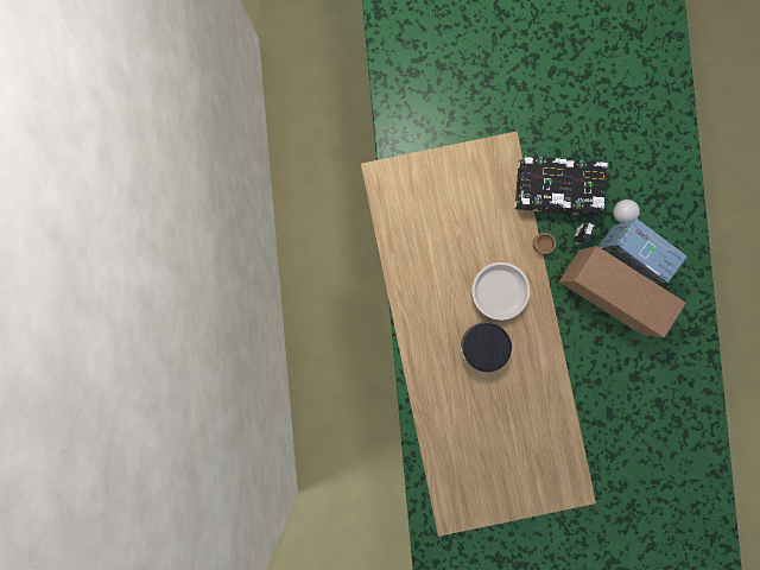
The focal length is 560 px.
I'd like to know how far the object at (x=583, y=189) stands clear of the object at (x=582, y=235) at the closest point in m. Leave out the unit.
0.02

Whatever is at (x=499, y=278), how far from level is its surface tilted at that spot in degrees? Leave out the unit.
0

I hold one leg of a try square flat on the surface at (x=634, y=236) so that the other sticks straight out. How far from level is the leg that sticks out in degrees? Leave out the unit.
89

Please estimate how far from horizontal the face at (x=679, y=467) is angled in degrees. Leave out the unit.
0

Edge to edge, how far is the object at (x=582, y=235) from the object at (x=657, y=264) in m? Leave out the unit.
0.03

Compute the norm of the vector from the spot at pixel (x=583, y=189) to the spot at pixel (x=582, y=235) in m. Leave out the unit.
0.08

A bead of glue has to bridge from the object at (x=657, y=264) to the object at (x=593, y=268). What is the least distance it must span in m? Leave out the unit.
0.01

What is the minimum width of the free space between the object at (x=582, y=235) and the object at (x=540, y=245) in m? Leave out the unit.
0.04

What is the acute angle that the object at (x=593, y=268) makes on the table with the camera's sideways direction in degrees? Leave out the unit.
33

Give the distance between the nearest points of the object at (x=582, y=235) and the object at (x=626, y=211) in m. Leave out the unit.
0.05

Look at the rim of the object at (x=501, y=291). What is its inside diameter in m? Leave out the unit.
0.09

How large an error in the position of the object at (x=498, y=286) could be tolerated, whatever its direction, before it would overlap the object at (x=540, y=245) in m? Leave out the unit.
0.05

